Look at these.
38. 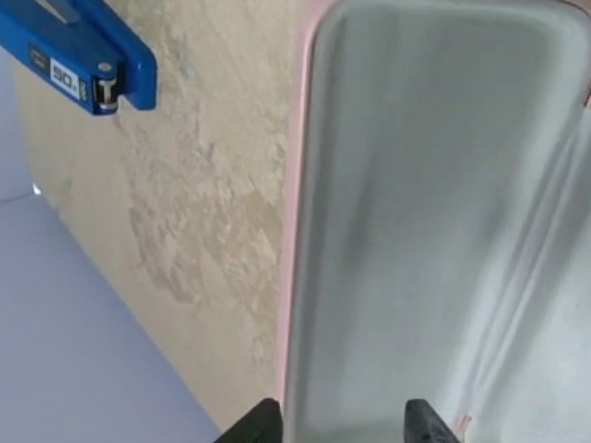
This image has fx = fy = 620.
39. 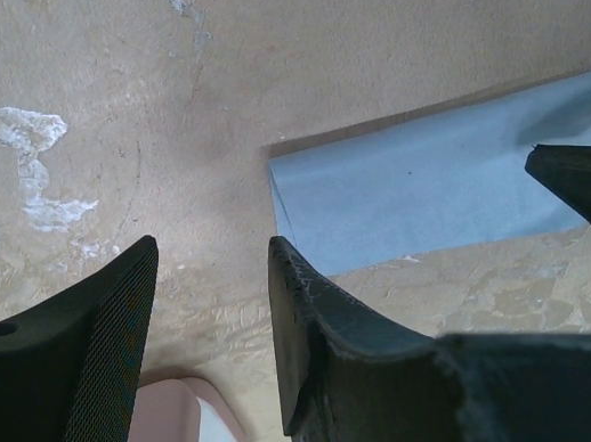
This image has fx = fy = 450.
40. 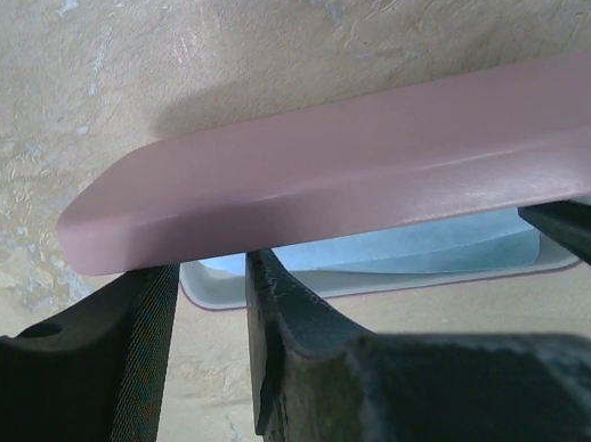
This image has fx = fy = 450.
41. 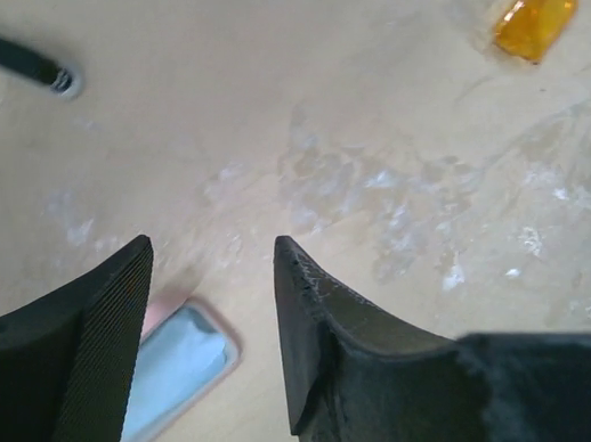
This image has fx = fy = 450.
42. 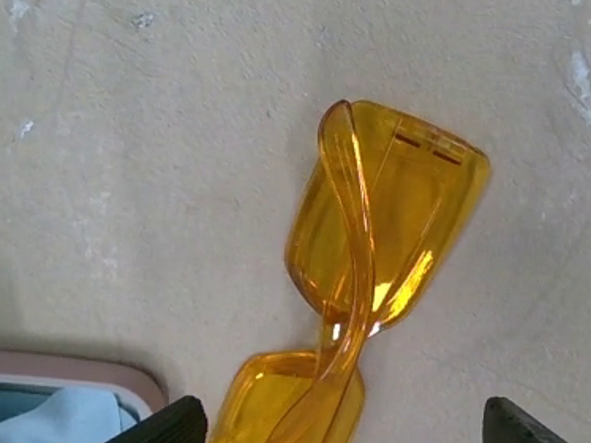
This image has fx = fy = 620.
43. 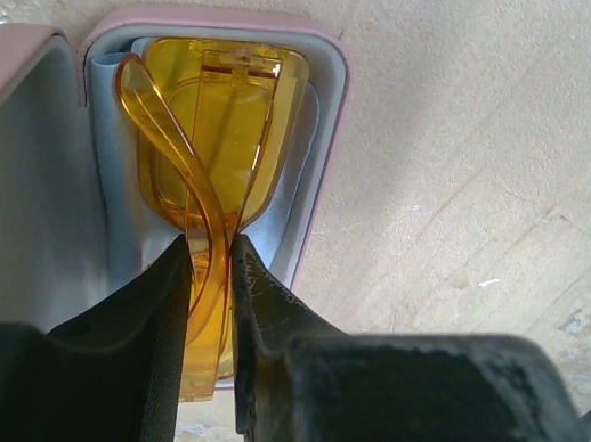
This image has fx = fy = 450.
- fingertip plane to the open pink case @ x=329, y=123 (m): 0.024
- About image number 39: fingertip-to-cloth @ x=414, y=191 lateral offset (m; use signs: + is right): +0.086
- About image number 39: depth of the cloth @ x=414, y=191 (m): 0.194
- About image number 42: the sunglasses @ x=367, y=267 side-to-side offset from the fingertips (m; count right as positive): +0.005
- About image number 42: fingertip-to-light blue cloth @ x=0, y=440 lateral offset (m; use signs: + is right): -0.110
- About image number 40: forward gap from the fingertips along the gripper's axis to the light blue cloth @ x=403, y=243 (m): 0.018
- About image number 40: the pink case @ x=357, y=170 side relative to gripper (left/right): right
